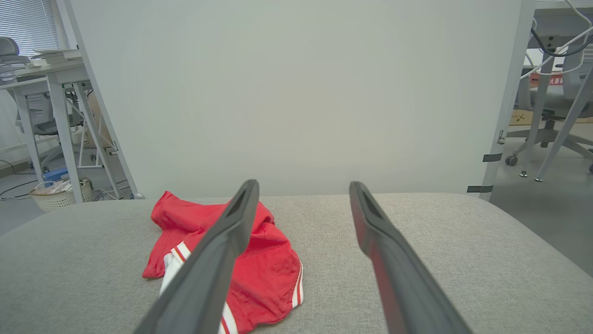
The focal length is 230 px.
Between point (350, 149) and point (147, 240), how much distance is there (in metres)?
0.52

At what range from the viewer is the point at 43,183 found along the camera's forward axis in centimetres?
137.3

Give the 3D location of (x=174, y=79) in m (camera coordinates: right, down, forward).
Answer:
(-0.358, -0.262, 0.664)

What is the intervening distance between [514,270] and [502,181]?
1.38m

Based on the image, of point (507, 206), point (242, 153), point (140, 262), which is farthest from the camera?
point (507, 206)

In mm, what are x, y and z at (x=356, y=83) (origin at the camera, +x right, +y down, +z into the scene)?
(156, -214, 578)

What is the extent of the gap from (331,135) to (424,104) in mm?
245

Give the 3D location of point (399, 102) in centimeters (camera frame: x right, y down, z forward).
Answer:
(26.5, -16.6, 57.7)

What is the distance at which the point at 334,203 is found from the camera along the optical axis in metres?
0.47

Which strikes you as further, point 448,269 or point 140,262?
point 140,262

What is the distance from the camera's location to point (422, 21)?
500 millimetres

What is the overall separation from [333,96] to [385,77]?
0.13 metres

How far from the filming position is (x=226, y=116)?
2.235 feet

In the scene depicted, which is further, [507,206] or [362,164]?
[507,206]

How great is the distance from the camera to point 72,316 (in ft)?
0.85

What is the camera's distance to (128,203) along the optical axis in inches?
21.58

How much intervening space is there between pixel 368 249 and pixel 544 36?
2.763 ft

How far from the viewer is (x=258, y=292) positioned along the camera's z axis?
0.806 feet

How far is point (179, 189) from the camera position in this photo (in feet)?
2.73

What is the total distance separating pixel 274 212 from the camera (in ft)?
1.47

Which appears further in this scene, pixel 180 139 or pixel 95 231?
pixel 180 139

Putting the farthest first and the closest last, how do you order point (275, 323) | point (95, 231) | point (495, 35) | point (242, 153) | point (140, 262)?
point (242, 153) → point (495, 35) → point (95, 231) → point (140, 262) → point (275, 323)

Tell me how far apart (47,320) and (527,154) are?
80.80 inches
